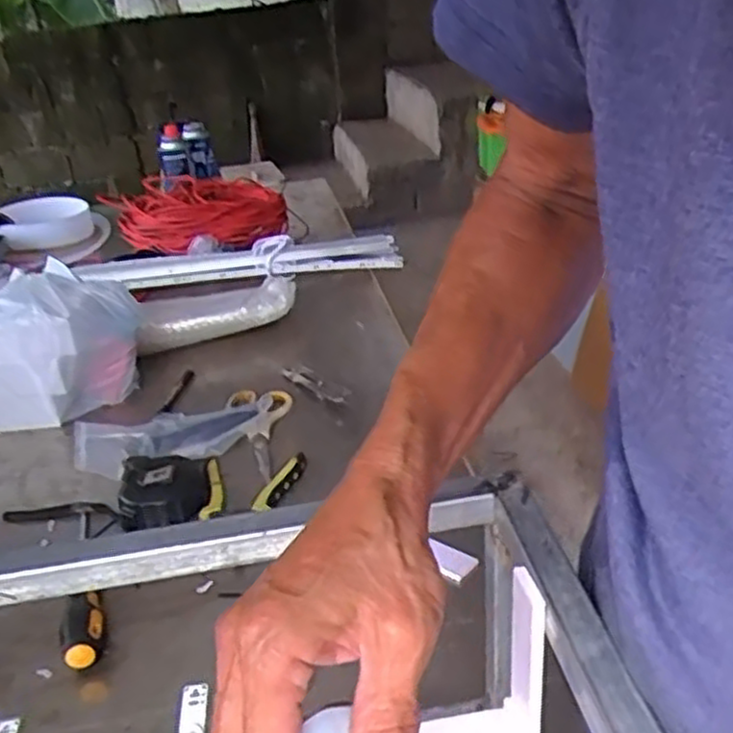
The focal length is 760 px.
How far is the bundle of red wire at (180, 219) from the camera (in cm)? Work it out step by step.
Opposite edges: (98, 200), (285, 201)
Physical span ≈ 34.0 cm
Span in pixels = √((285 − 98)² + (201 − 200)²) = 187 px
Depth = focal length × physical span ÷ span in pixels = 760 × 34.0 ÷ 187 = 138.2 cm
